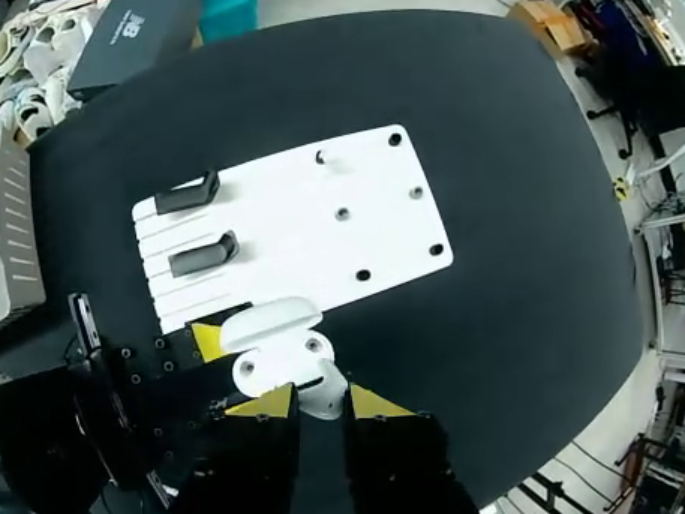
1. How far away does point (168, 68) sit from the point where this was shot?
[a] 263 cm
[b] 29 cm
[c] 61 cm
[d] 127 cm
b
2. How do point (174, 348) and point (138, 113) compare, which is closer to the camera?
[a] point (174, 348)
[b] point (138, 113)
a
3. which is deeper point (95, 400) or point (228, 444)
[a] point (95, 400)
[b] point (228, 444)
a
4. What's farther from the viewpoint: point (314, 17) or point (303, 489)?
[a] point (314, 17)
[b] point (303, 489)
a
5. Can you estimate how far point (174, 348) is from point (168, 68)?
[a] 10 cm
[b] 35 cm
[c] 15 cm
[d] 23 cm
b
